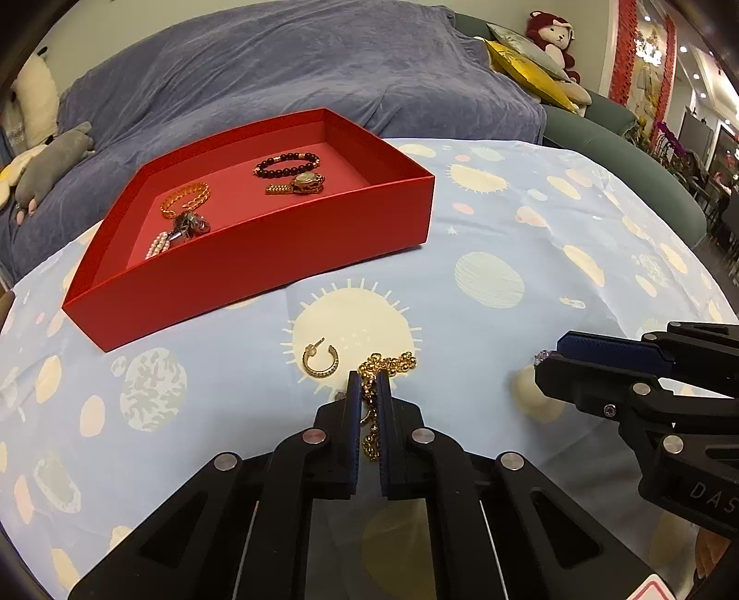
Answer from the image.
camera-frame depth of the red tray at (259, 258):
0.140 m
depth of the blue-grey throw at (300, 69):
0.738 m
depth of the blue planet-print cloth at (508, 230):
0.206 m
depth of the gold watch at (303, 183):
0.218 m
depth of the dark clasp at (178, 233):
0.187 m
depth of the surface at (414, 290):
0.164 m
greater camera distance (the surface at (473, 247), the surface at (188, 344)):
the surface at (473, 247)
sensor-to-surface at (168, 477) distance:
0.091 m
